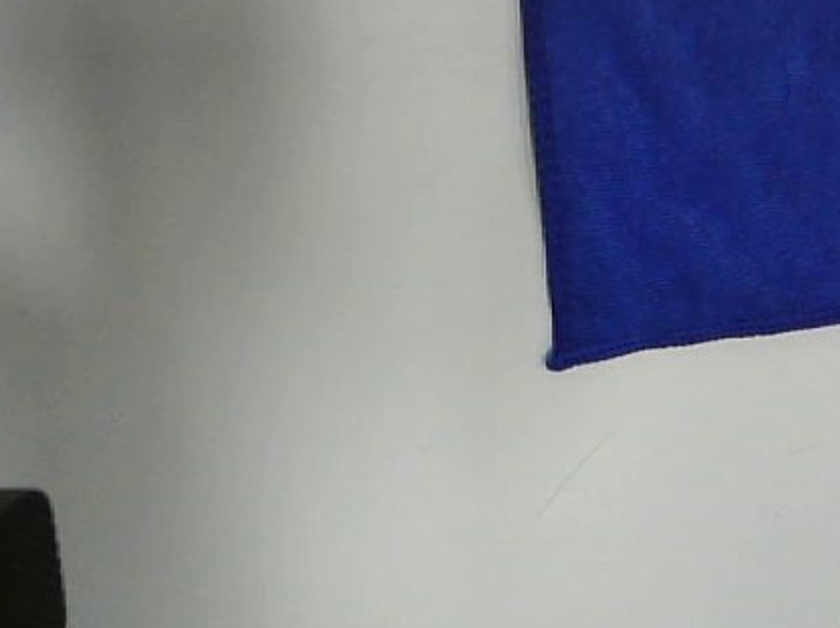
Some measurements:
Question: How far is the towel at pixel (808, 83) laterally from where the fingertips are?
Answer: Right by 9.5 centimeters.

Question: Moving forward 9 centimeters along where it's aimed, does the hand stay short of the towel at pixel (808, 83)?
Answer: Yes.

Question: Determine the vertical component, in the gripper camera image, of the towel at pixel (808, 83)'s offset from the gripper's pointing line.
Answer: Up by 3.1 centimeters.

